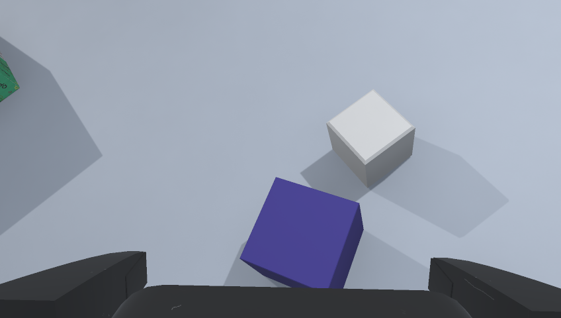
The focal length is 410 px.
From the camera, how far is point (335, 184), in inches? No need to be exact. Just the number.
10
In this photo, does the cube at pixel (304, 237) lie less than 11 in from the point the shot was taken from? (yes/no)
yes
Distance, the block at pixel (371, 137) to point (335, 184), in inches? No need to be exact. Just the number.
2
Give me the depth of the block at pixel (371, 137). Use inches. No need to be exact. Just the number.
9
